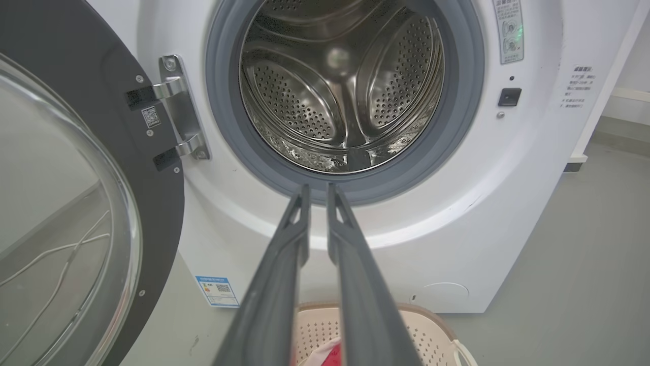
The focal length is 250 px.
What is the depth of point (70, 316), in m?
0.236
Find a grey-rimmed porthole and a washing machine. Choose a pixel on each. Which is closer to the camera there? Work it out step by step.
Grey-rimmed porthole: pixel (344, 105), depth ≈ 71.7 cm
Washing machine: pixel (193, 105), depth ≈ 33.1 cm
Comparison: 33.1 < 71.7
Closer: washing machine
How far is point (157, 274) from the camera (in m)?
0.310
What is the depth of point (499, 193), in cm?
35.2
